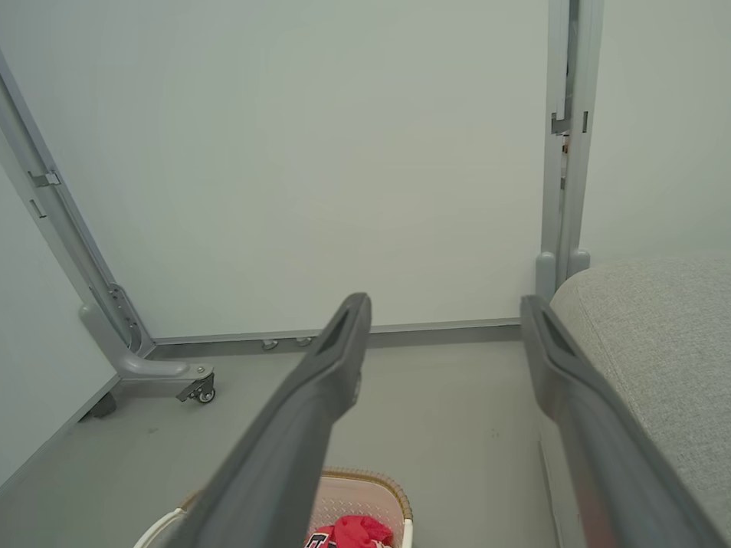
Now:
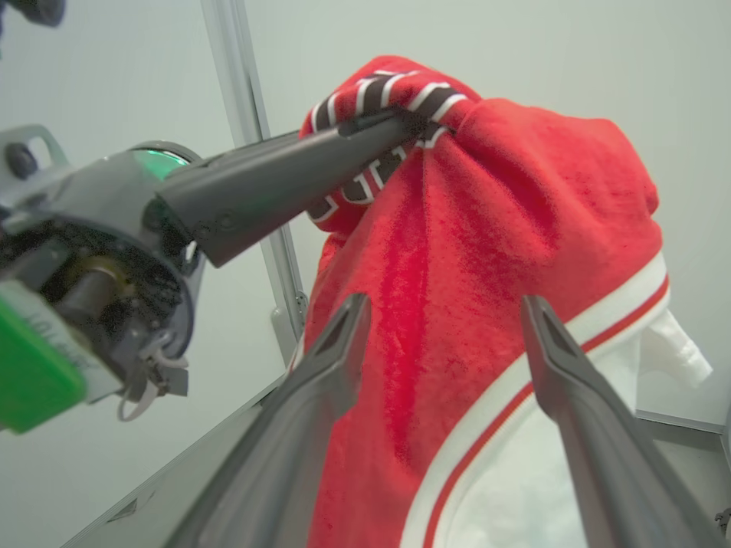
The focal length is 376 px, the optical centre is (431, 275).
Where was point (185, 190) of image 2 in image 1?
out of view
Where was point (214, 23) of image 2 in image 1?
out of view
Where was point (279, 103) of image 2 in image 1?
[33, 66]
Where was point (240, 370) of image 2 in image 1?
[56, 382]
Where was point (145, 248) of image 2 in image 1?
out of view
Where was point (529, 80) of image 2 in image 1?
[312, 25]
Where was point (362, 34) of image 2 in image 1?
out of view
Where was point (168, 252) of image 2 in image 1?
out of view
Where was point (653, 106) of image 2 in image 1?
[427, 47]
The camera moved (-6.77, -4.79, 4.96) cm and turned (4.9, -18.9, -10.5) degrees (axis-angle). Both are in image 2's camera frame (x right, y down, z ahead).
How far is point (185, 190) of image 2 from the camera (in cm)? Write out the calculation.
In image 1: out of view, so can't triangulate
Depth by eye ≈ 10.1 cm
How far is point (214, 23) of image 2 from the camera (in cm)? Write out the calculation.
In image 1: out of view, so can't triangulate
Depth by eye ≈ 66.0 cm
